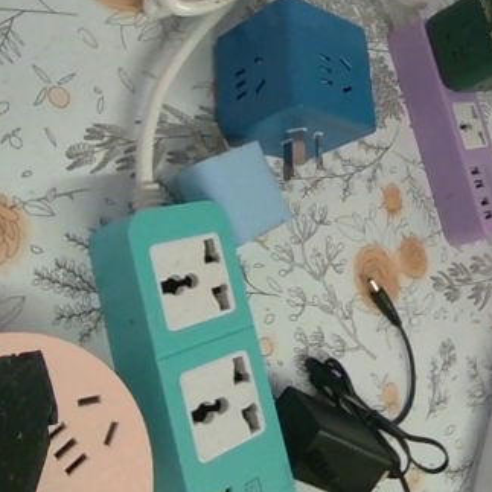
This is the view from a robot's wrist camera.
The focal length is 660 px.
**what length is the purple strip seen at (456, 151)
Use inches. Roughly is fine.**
Roughly 6 in.

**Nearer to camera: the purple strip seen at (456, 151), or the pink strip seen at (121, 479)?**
The pink strip, by the look of it.

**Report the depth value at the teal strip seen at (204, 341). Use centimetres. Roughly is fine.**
Roughly 26 cm from the viewpoint.

